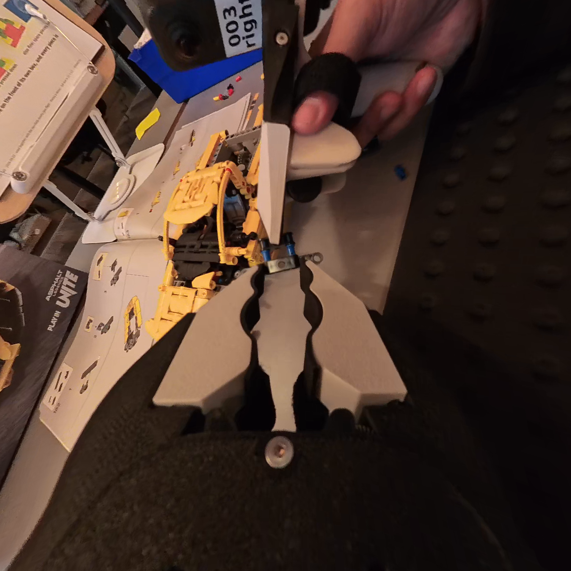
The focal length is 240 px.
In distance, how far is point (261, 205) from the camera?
14.4cm

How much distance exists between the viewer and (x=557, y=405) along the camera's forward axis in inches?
3.79

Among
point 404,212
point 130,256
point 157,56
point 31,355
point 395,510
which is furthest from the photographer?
point 157,56

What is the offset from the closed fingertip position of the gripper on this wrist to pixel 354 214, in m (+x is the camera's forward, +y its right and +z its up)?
(0.055, 0.060, 0.047)

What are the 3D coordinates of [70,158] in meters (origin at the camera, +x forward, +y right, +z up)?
(1.854, -1.665, 0.984)

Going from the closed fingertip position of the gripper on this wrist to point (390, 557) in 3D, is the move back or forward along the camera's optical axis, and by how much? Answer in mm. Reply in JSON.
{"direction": "back", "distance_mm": 115}

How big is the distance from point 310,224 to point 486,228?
0.431 ft

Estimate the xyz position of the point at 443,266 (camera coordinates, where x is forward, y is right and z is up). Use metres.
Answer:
(0.140, 0.092, 0.011)

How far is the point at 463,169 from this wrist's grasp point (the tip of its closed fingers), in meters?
0.130

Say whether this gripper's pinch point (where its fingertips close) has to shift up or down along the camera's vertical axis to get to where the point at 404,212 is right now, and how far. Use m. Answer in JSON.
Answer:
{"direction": "up", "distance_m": 0.042}

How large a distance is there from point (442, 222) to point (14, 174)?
1.539 feet

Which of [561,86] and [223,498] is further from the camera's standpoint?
[561,86]

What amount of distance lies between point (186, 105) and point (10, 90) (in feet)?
0.950

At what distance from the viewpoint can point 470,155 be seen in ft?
0.511

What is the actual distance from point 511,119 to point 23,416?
0.598 meters

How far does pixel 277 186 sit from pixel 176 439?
0.124 m

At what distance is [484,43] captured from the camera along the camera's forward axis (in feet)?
0.440

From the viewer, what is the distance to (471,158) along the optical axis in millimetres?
154

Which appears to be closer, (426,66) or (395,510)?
(395,510)

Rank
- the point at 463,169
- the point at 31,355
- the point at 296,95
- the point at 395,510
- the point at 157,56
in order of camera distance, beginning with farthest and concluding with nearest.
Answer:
the point at 157,56 → the point at 31,355 → the point at 463,169 → the point at 296,95 → the point at 395,510

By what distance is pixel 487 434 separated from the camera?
0.104 m

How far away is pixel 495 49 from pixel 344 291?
17.1cm

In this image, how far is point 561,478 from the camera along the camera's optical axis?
3.50 inches

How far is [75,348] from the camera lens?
341 mm

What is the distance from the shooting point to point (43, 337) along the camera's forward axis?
13.79 inches

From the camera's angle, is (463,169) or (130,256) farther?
(130,256)

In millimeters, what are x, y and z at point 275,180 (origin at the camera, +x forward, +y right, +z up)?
(134, -6, 59)
